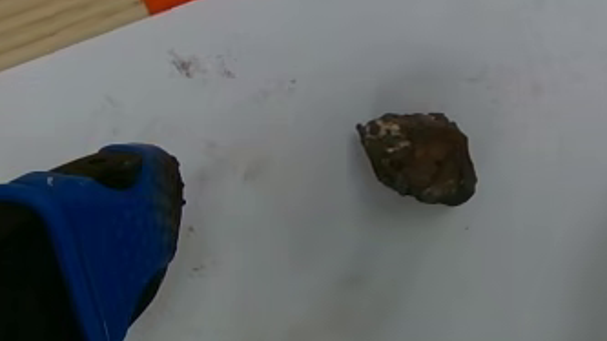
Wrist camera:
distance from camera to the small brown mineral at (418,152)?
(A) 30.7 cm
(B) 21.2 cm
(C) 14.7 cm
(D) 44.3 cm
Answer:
(C)
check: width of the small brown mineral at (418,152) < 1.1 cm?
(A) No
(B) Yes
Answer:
(A)
